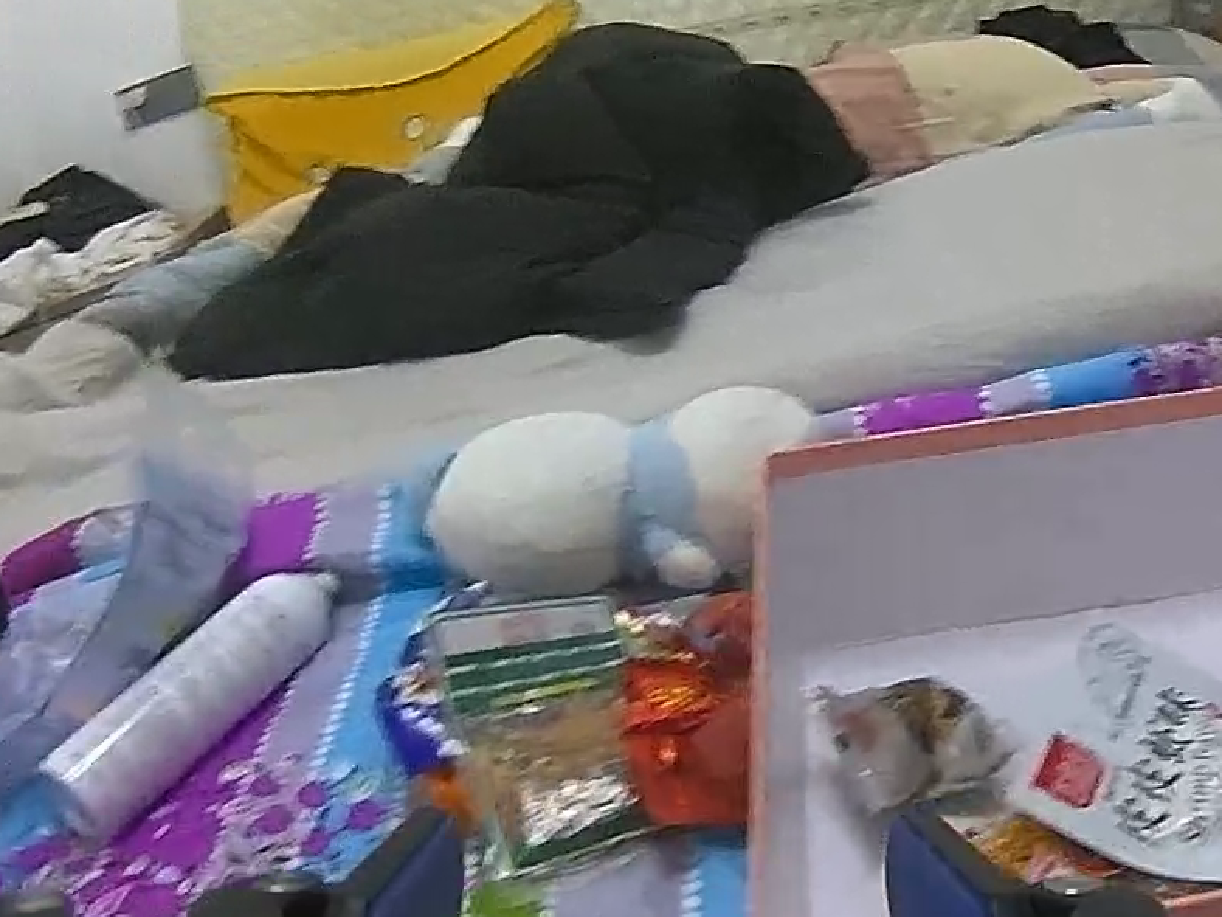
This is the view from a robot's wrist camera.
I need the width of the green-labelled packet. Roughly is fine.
8 centimetres

